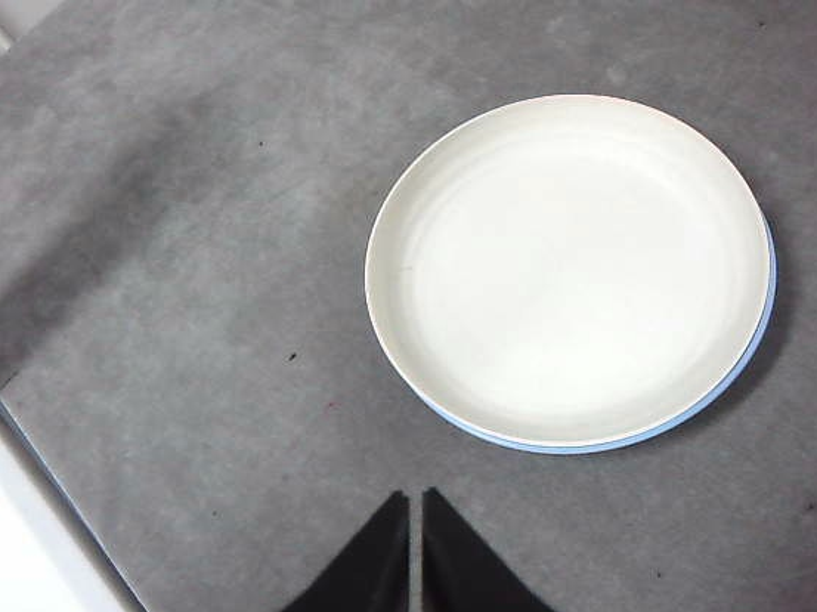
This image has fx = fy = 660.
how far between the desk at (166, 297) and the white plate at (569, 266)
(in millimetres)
265mm
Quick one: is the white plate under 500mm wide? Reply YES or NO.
YES
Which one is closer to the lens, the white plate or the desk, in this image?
The white plate
